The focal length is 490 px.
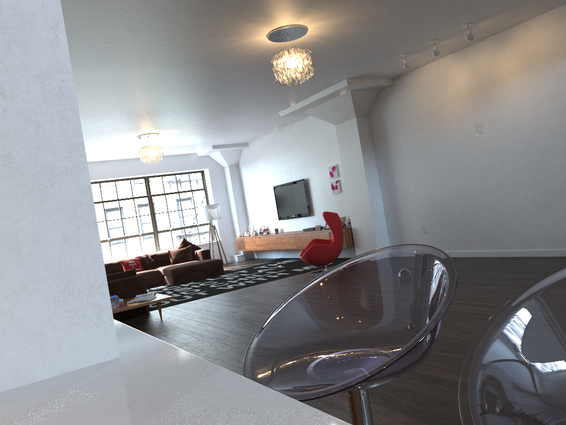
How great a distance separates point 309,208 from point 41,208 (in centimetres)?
958

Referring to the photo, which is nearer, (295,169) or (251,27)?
(251,27)

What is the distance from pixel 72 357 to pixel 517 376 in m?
0.95

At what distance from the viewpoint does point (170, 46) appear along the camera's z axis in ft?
16.5

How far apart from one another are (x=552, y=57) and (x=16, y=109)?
6.40 meters

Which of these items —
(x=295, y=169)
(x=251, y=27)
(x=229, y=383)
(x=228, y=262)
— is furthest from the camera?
(x=228, y=262)

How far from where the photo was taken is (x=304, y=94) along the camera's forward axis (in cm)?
816

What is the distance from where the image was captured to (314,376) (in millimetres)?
1062

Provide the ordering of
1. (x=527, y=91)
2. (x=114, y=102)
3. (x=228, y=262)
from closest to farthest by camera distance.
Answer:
1. (x=527, y=91)
2. (x=114, y=102)
3. (x=228, y=262)

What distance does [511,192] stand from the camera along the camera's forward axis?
262 inches

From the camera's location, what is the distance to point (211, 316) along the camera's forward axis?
606 cm

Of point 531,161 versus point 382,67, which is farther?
point 382,67

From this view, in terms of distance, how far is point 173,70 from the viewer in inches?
228

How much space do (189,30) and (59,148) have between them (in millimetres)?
3864

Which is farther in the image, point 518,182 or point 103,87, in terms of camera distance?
point 518,182

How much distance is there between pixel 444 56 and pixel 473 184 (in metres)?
1.92

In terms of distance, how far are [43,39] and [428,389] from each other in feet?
8.50

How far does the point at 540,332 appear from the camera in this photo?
0.79 meters

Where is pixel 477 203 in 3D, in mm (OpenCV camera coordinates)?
(2822, -124, 7120)

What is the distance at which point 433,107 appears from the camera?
24.7 ft

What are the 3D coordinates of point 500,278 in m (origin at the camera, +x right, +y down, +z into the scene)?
(2.44, 0.74, 5.51)

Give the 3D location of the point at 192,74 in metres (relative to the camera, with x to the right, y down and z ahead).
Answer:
(-1.12, -1.71, 6.08)

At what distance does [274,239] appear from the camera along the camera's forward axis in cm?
1119
